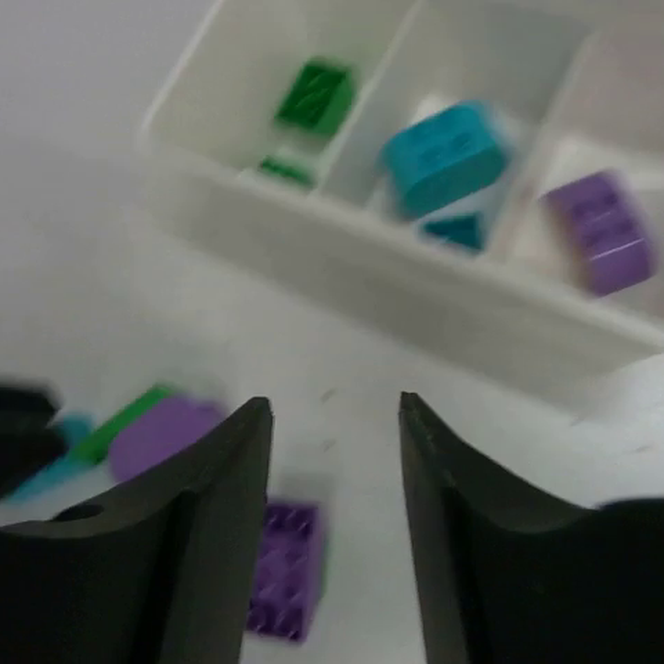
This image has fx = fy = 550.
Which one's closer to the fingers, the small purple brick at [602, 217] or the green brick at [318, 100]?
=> It would be the small purple brick.
